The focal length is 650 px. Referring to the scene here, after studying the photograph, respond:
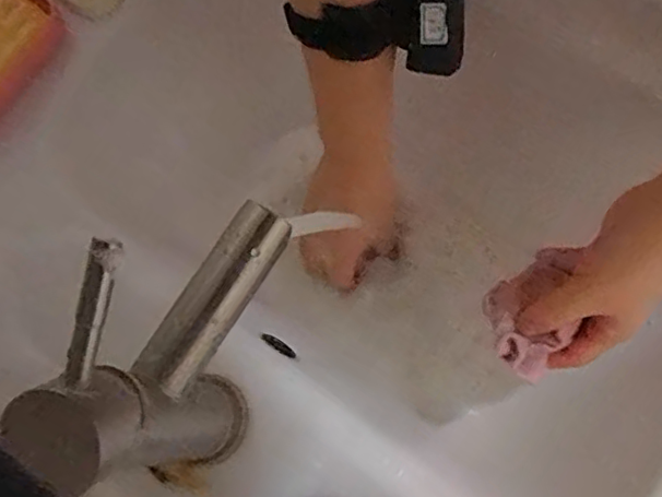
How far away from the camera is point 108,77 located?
493mm

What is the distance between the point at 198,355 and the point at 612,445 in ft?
0.928

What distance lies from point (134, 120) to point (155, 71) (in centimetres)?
4.1

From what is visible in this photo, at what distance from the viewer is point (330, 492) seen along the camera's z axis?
0.396m

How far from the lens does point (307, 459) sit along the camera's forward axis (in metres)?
0.411

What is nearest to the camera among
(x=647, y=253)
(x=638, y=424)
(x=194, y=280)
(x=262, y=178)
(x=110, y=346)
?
(x=194, y=280)

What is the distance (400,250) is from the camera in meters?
0.542

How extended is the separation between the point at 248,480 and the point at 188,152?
0.865 ft

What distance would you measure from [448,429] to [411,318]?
0.321 feet

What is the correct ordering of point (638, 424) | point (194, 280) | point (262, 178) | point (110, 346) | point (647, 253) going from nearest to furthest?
1. point (194, 280)
2. point (647, 253)
3. point (638, 424)
4. point (110, 346)
5. point (262, 178)

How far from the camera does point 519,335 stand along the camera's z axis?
402mm

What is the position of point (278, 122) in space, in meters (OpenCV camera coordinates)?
(-0.044, -0.106, 0.556)

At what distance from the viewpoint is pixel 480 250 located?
0.535m

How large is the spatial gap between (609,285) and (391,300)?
0.659 ft

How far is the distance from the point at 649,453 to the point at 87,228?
42.0cm

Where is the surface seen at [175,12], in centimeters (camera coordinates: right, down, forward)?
(-11.9, -18.0, 50.7)

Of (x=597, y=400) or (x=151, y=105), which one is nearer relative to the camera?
(x=597, y=400)

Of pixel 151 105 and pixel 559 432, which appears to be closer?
pixel 559 432

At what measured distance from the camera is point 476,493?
0.425 m

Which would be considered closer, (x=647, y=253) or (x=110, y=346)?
(x=647, y=253)

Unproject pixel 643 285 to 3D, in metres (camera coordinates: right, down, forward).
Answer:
(0.179, 0.021, 0.363)

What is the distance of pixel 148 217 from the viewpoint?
20.32 inches

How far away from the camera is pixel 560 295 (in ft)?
1.270
